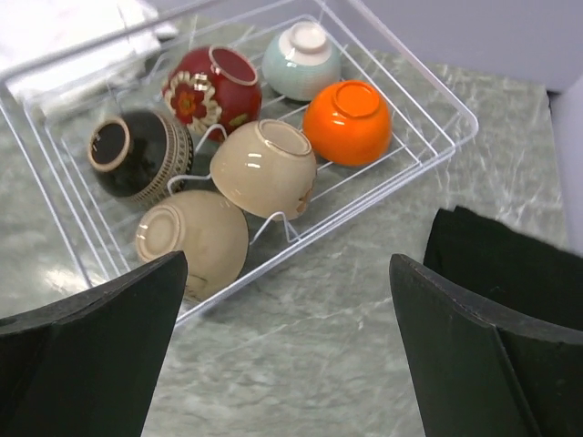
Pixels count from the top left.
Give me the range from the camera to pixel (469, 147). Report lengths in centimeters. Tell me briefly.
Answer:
Depth: 50.8 cm.
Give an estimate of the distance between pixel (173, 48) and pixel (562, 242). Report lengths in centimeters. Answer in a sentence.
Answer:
It's about 60.6 cm.
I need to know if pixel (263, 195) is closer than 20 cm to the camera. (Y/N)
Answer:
N
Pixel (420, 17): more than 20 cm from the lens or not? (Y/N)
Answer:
Y
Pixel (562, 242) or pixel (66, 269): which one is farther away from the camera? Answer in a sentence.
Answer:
It would be pixel (562, 242).
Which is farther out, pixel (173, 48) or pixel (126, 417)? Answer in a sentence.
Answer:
Pixel (173, 48) is farther.
